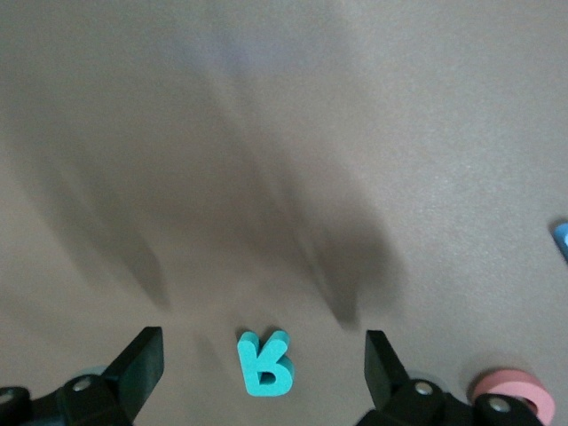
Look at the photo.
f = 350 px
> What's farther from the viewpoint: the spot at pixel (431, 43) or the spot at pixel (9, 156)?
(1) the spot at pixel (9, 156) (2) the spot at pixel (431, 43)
1
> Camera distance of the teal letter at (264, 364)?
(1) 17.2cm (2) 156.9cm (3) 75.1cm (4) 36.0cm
1
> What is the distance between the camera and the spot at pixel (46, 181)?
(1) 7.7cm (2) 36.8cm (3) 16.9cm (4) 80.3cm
3
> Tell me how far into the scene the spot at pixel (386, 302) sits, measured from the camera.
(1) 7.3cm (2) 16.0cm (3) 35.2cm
2
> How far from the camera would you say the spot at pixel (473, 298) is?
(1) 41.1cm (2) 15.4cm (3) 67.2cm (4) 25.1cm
2
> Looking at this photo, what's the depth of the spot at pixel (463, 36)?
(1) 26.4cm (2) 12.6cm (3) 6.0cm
2
